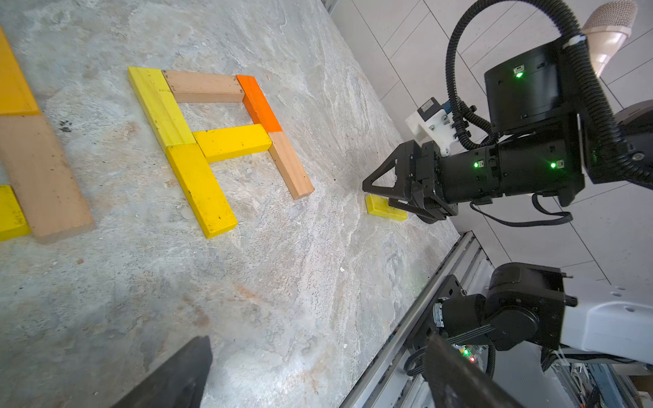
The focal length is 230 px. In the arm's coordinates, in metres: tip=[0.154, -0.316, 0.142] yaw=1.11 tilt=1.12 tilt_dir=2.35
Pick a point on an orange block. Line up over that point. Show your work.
Orange block: pixel (255, 101)
Spot straight below the gripper: (227, 354)
Gap right in the image ≈ -0.025 m (as if seen from straight overhead; perspective puts the point's pixel right of the landing spot)
Gap up in the image ≈ 0.277 m
Image right, in the arm's axes = (cos(yaw), sin(yaw)) = (cos(1.11), sin(1.11)) = (0.445, 0.896)
Image up, in the arm's axes = (-sin(yaw), cos(yaw)) = (-0.896, 0.445)
Move = gap right × image right + gap up × image up = -0.025 × (0.445, 0.896) + 0.277 × (-0.896, 0.445) = (-0.259, 0.101) m
Target = tip + move = (0.154, -0.316) + (-0.259, 0.101) = (-0.105, -0.215) m
Distance to move = √((-0.259)² + 0.101²) = 0.278 m
Lined up to begin with (within 0.02 m)? 0.278 ≥ 0.02, so no
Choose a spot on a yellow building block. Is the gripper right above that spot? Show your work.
Yellow building block: pixel (232, 142)
Spot straight below the gripper: (227, 354)
Gap right in the image ≈ -0.039 m (as if seen from straight overhead; perspective puts the point's pixel right of the landing spot)
Gap up in the image ≈ 0.195 m
Image right, in the arm's axes = (cos(yaw), sin(yaw)) = (cos(1.11), sin(1.11)) = (0.445, 0.896)
Image up, in the arm's axes = (-sin(yaw), cos(yaw)) = (-0.896, 0.445)
Move = gap right × image right + gap up × image up = -0.039 × (0.445, 0.896) + 0.195 × (-0.896, 0.445) = (-0.192, 0.052) m
Target = tip + move = (0.154, -0.316) + (-0.192, 0.052) = (-0.038, -0.264) m
Distance to move = √((-0.192)² + 0.052²) = 0.199 m
Lined up (within 0.02 m)? 0.199 ≥ 0.02, so no
